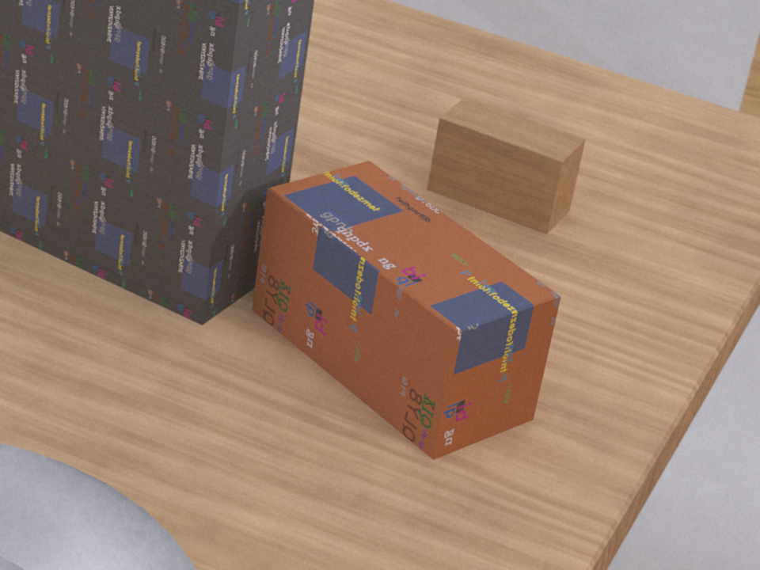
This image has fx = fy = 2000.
Operator: How far away does the block at (505, 165) sit from the point where this was shot, in millimeters?
Robot: 1061mm.
Operator: How far away does the box at (404, 306) sit from the point where this was shot, in millimeters?
Robot: 871mm.
Operator: How far away does the point at (66, 545) sit from the point where this was shot, in millimeters?
Robot: 785mm.
Operator: How far away does the point at (508, 203) sit from the point where this was shot, in millimeters?
Robot: 1070mm.
Operator: How far away does the point at (187, 20) sit from the point where this was shot, in millimeters?
Robot: 878mm.
Operator: How far away does the point at (503, 79) sit from the point where this was shot, in millimeters?
Robot: 1222mm.
Operator: Tell me how far into the scene the point at (454, 212) sits, measured from the camera. Give it in millimeters.
Robot: 1074mm.
